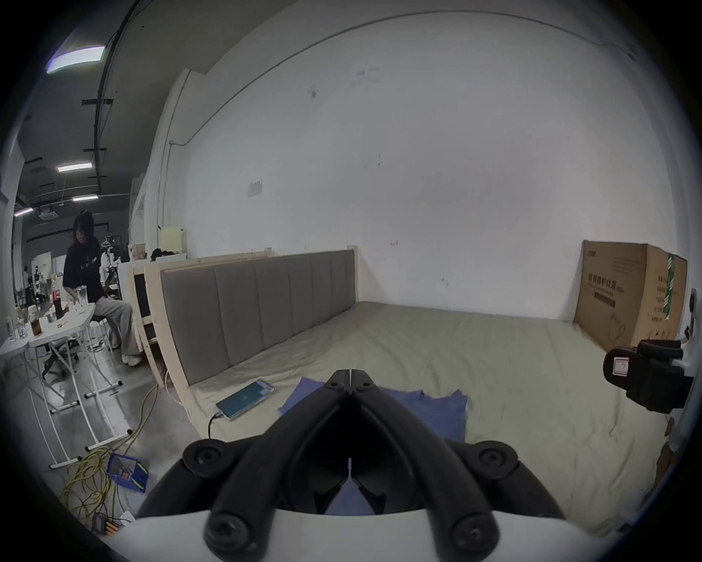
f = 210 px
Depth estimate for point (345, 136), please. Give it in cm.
130.1cm

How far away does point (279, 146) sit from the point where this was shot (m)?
1.592m

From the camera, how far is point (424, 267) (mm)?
1229mm

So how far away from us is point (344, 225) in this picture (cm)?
143.3cm

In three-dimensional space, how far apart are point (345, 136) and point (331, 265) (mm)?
1007mm

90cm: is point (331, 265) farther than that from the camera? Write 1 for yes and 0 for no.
1

